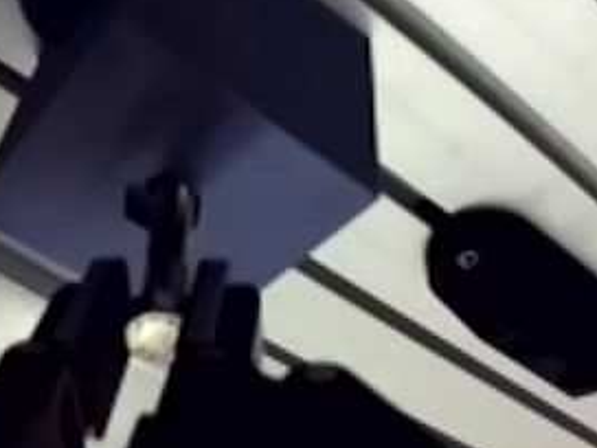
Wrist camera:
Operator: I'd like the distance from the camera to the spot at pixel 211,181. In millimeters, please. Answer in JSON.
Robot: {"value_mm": 195}
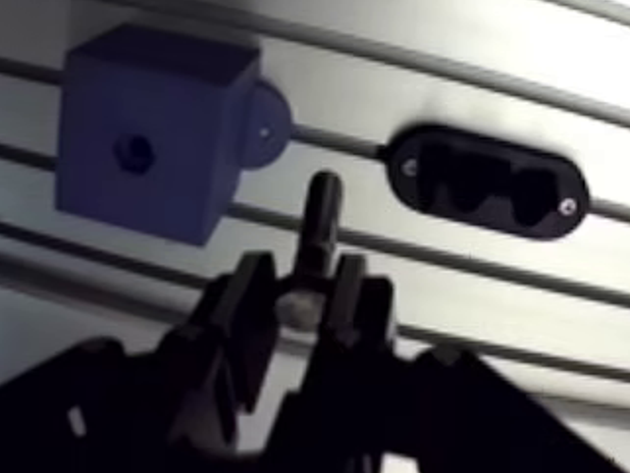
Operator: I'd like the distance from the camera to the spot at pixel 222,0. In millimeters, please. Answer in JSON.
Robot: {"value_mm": 350}
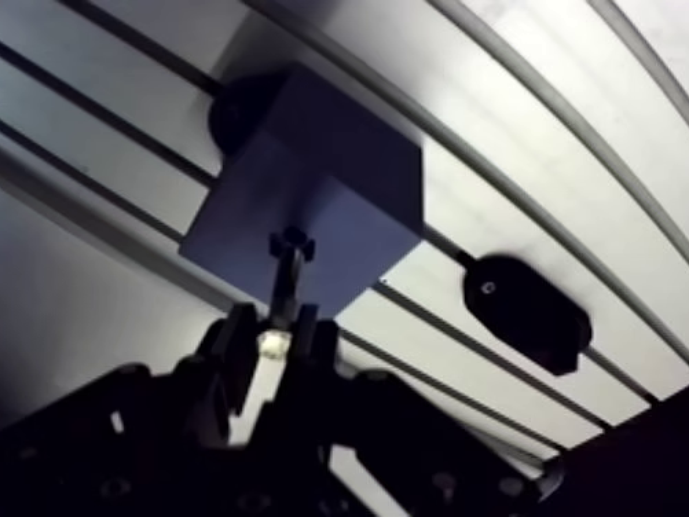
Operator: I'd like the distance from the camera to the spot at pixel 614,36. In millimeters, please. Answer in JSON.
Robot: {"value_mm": 198}
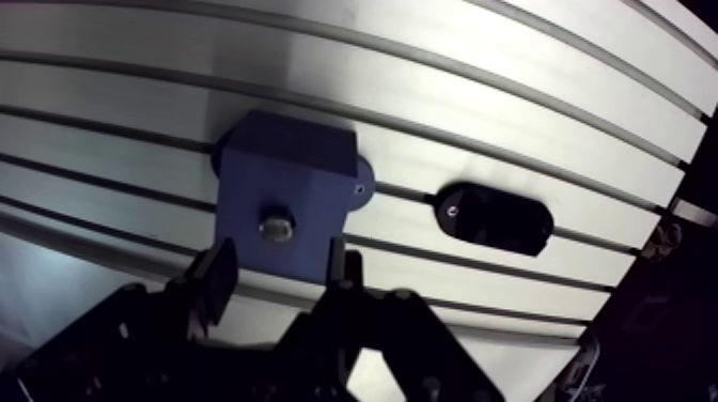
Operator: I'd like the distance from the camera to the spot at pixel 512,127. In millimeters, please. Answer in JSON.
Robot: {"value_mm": 274}
